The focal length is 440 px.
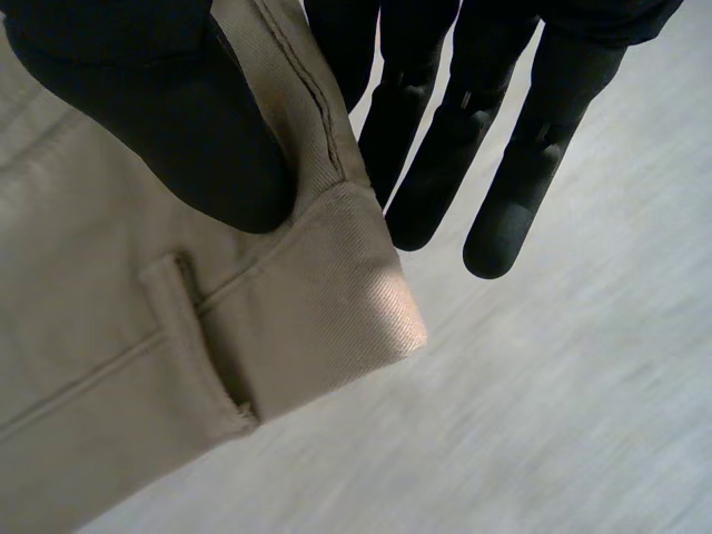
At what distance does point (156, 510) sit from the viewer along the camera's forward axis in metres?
0.469

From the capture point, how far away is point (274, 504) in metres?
0.489

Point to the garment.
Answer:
[135, 367]

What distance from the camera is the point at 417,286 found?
530 mm

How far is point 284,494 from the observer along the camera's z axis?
0.493 m

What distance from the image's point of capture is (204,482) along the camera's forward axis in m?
0.484

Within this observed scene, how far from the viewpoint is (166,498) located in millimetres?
474
